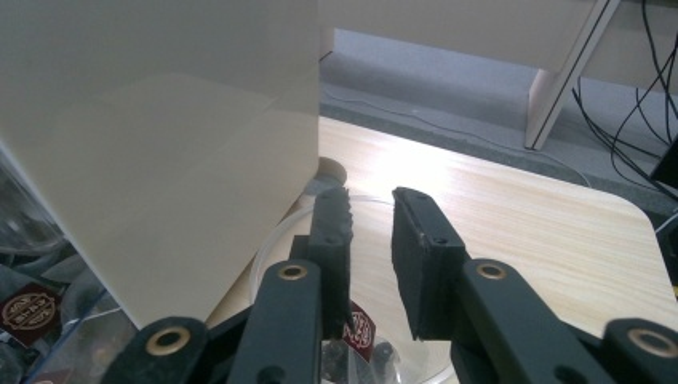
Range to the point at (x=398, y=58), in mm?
2022 mm
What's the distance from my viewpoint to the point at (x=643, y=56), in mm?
1103 mm
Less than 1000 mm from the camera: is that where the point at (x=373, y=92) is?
Nope
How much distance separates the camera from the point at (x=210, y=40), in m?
0.12 m
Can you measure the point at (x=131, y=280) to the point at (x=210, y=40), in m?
0.08 m
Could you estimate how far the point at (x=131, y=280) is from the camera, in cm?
12 cm
